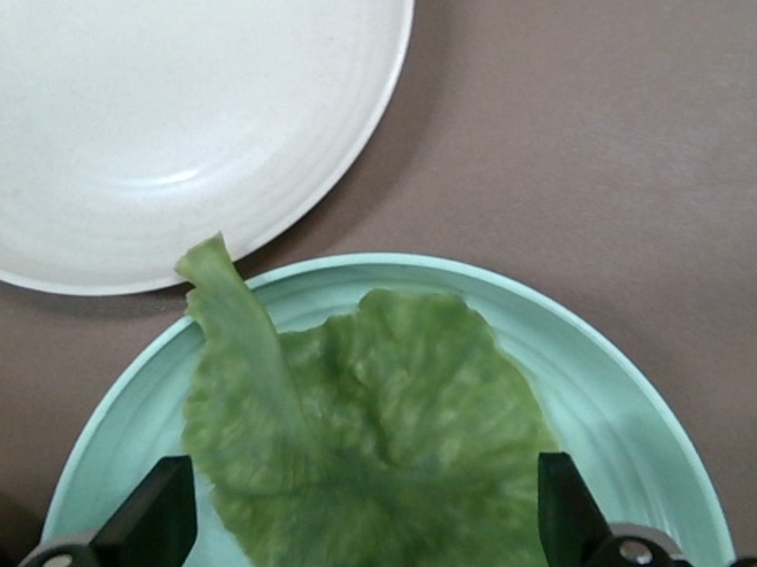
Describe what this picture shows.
A gripper's two black fingers are over a mint green plate holding a leaf of lettuce, with a white plate beside it on a brown surface.
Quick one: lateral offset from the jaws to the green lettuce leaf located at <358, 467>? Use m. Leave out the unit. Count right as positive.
-0.004
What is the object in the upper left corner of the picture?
It is a white plate.
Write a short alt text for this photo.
A green lettuce leaf lies on a light green plate between two black gripper fingers, with an empty white plate nearby.
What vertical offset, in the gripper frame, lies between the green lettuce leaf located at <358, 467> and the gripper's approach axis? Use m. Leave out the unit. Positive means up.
-0.015
